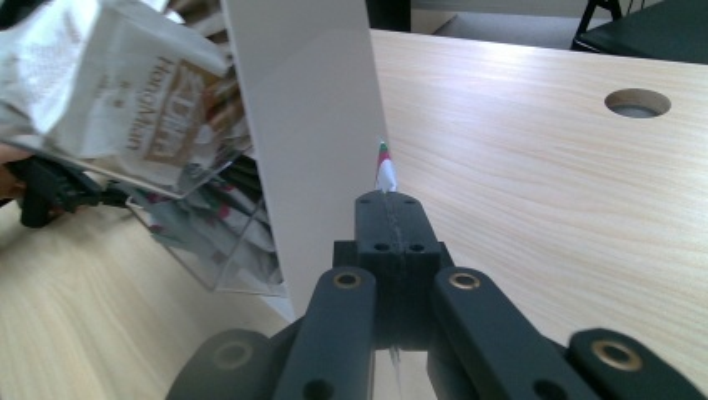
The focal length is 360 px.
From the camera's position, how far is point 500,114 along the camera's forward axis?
1.200 ft

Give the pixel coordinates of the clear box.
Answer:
(217, 255)

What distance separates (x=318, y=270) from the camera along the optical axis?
0.244 m

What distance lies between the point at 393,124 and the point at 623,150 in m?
0.208

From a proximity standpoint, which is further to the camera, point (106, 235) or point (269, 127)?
point (106, 235)

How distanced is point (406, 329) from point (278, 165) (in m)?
0.122

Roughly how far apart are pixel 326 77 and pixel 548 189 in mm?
203

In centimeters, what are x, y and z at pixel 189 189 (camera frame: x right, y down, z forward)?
(-7.4, -0.5, 16.3)

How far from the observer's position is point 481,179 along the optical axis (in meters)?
0.310

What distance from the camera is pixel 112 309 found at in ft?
0.983

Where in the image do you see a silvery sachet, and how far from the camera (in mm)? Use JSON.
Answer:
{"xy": [126, 92], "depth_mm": 134}

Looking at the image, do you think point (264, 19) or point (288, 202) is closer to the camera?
point (264, 19)

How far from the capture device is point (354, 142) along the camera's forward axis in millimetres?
226

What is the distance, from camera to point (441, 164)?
333mm

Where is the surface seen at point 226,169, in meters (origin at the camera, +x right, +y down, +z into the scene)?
(-0.068, -0.016, 0.193)

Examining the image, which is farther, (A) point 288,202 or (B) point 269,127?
(A) point 288,202

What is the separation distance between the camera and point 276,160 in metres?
0.183

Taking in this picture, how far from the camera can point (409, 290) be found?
0.275 feet

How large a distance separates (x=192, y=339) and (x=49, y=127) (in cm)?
18.3
